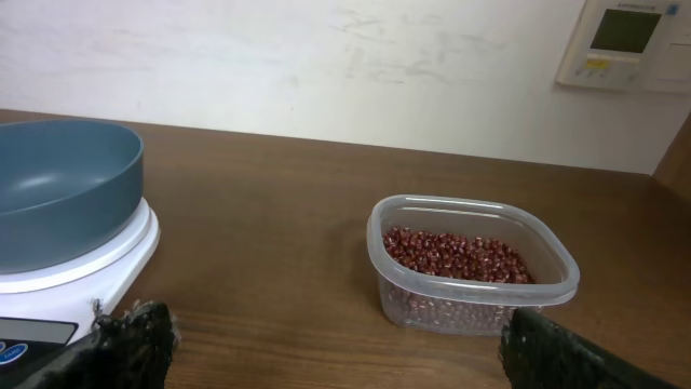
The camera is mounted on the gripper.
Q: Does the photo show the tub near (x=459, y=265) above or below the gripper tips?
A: above
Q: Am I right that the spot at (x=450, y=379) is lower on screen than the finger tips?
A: yes
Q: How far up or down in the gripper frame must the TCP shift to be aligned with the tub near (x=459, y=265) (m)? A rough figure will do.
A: down: 0.11 meters
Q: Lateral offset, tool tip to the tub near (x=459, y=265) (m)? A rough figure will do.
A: right: 0.10 meters
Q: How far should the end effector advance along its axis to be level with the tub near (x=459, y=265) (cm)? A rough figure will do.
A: about 18 centimeters
